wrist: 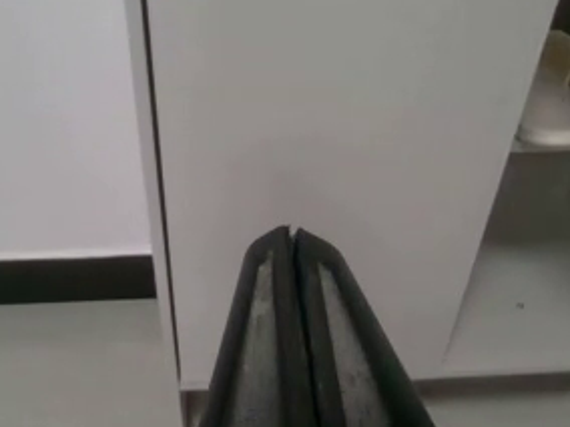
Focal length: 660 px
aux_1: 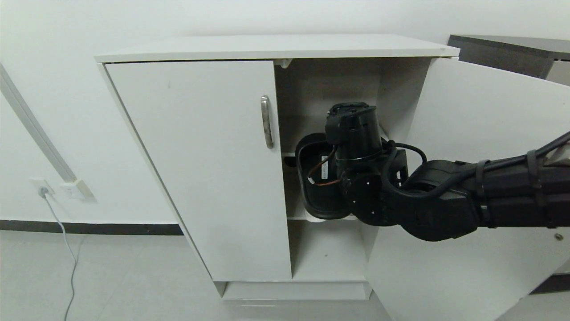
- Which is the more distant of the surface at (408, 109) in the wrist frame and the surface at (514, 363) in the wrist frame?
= surface at (514, 363) in the wrist frame
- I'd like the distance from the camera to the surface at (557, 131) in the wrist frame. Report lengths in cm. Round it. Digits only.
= 53
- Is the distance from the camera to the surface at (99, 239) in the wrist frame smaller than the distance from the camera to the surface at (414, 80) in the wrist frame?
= No.
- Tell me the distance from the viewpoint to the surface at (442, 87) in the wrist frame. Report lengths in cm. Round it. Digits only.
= 44
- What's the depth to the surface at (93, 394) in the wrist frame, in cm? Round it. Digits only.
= 74
